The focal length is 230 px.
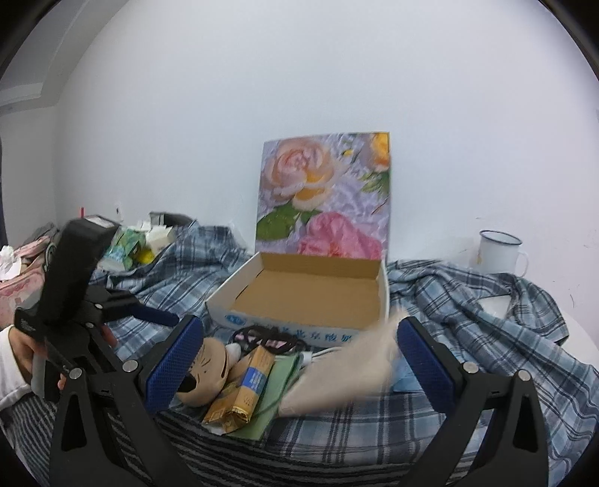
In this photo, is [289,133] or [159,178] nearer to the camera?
[289,133]

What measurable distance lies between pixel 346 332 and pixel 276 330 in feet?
0.281

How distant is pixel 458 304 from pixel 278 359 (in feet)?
0.866

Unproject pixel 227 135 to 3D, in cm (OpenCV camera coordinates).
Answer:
(-20.3, -32.6, 57.5)

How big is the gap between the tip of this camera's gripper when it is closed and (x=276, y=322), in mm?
149

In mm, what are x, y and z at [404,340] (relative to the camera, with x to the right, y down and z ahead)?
(53, 45, 100)

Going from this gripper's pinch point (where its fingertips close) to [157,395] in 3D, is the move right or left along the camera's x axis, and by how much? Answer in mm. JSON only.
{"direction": "left", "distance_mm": 51}

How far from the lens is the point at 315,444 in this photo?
0.464 ft

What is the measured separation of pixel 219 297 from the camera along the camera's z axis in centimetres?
32.9

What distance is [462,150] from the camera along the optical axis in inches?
15.75

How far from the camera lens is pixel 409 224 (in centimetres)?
50.2

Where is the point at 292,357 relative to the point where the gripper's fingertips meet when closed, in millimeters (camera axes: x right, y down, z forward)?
(-7, 63, 69)

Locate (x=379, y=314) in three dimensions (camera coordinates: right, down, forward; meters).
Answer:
(0.119, 0.094, 0.317)

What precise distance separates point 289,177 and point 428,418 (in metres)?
0.502

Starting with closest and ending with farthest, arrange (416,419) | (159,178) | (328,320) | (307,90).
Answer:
(416,419) → (328,320) → (307,90) → (159,178)

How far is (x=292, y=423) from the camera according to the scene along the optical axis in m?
0.165

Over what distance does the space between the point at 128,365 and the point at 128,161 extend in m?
1.059

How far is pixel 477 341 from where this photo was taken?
7.98 inches

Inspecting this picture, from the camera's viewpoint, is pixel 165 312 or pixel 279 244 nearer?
pixel 165 312

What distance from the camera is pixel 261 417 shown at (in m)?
0.138

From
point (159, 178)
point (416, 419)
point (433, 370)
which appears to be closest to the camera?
point (433, 370)

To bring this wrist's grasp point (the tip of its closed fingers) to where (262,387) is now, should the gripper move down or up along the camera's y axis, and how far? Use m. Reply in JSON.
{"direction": "down", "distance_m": 0.076}

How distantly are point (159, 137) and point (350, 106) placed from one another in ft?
2.179

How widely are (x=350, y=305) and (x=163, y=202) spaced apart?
742mm

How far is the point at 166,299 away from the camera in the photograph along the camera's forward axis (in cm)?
36.5

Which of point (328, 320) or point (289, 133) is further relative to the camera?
point (289, 133)

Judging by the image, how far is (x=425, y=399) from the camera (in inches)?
6.62
